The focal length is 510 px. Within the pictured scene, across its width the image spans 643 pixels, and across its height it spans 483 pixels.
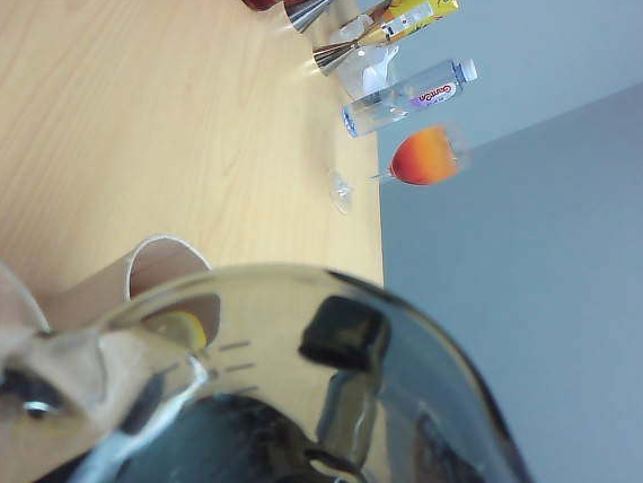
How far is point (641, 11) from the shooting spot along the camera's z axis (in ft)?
5.746

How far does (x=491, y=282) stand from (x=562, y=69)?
88.1cm

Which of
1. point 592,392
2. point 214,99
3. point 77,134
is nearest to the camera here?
point 77,134

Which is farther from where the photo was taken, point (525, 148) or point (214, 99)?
point (525, 148)

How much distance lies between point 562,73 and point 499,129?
33.8cm

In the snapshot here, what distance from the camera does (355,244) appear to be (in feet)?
2.545

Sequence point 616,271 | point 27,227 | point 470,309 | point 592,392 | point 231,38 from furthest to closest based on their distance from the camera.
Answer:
point 470,309 → point 616,271 → point 592,392 → point 231,38 → point 27,227

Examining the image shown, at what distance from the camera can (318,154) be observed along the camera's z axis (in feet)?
2.489

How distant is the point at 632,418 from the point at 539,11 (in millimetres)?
1354

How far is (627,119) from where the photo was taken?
1970 mm

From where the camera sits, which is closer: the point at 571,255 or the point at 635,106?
the point at 571,255

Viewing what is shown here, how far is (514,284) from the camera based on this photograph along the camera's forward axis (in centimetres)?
180.5

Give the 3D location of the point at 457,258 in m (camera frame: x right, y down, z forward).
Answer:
(0.535, 0.069, 2.005)

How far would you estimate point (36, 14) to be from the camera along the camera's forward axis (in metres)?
0.383

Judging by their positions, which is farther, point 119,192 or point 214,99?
point 214,99

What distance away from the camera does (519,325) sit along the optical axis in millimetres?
1709

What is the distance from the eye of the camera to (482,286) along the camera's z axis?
187.7 cm

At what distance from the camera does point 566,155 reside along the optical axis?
2028 mm

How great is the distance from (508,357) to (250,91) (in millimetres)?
1365

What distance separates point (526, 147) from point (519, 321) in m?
0.832

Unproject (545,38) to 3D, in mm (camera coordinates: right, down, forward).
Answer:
(827, -748, 1864)

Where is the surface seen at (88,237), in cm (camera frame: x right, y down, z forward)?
(-16.2, -0.3, 36.3)

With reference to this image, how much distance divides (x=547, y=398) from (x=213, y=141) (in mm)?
1397
